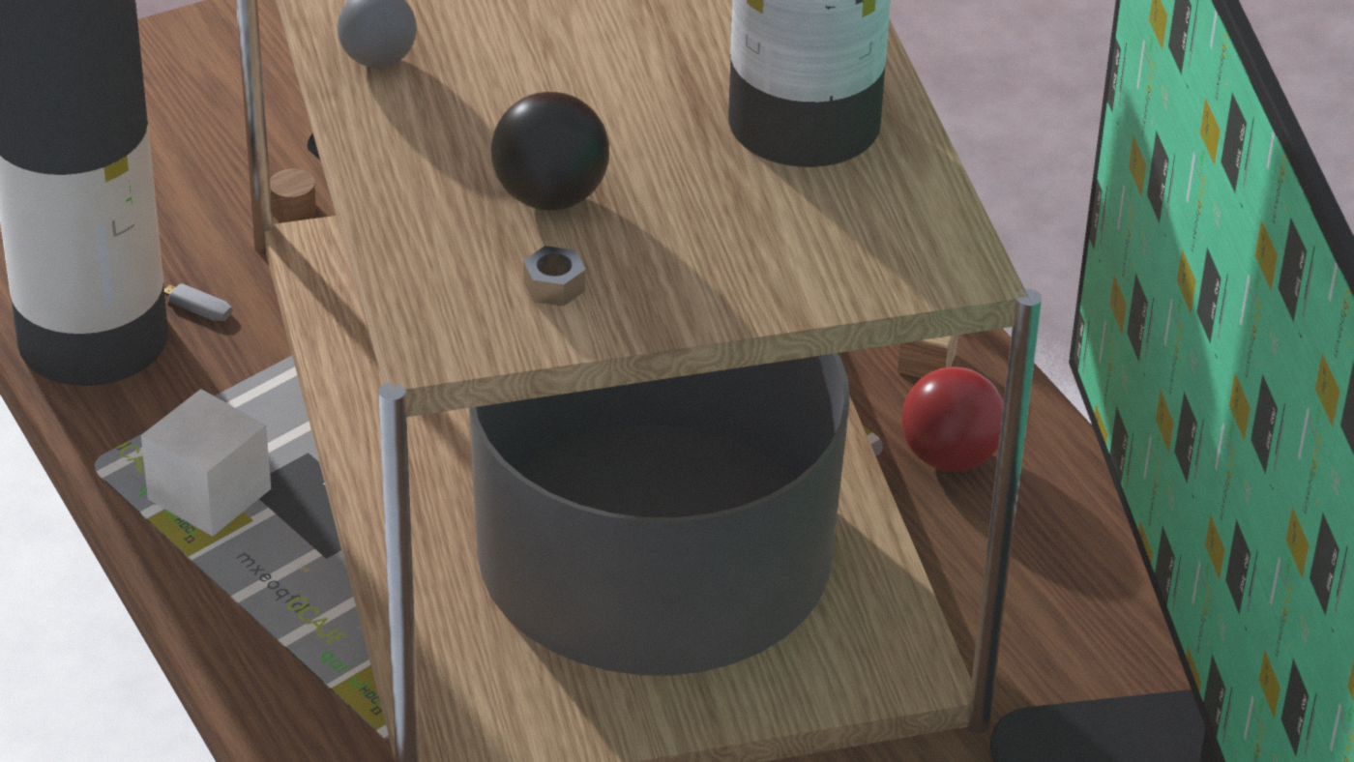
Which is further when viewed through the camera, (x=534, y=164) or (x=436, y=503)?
(x=436, y=503)

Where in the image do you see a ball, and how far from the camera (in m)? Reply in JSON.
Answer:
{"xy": [953, 419], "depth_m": 1.932}

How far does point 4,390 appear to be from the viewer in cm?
202.7

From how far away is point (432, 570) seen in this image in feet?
6.165

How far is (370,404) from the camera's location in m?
1.977

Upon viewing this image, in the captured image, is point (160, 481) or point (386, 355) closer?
point (386, 355)

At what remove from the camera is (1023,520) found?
1.943m

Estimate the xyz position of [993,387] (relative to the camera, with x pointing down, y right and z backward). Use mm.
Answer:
(4, 178, -1953)

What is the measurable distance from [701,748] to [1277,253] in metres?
0.441

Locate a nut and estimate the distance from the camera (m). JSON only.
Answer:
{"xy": [554, 266], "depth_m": 1.631}

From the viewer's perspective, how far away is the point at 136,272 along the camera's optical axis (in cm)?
197.5

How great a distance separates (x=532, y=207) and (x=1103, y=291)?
1.086 feet

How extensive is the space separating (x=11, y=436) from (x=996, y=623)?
4.482ft

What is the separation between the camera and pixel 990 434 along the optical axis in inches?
76.38

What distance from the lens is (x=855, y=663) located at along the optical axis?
6.017 feet

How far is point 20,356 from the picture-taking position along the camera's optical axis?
202.8 centimetres

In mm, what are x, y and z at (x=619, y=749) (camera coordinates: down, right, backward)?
(189, -30, -1784)

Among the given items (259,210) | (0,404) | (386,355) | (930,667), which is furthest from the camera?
(0,404)

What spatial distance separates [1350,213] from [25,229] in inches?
62.65
